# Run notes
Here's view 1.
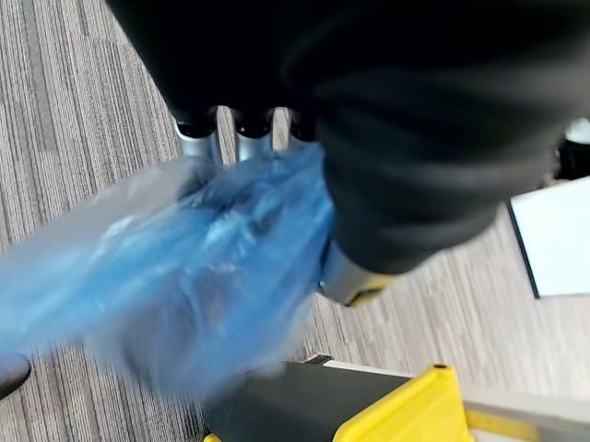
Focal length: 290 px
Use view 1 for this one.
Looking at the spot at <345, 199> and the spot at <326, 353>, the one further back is the spot at <326, 353>.
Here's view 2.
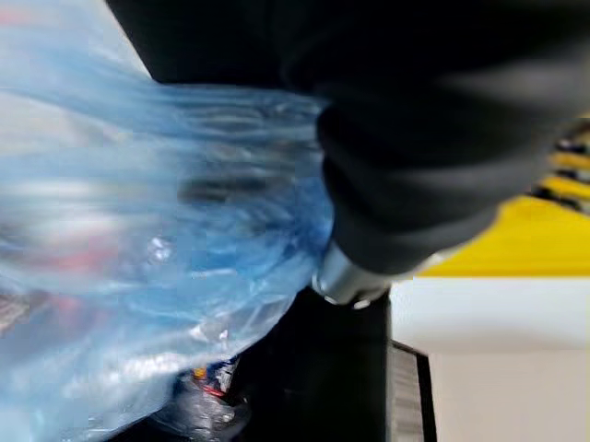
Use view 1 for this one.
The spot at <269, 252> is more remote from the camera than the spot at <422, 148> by 0.048 m.
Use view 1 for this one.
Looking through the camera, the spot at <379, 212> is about 0.078 m away.
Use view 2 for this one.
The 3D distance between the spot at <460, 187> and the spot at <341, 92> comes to 0.034 m.
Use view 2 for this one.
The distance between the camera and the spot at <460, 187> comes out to 0.065 m.
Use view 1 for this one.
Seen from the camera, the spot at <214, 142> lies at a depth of 0.128 m.
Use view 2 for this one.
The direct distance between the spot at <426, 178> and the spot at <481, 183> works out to 0.013 m.
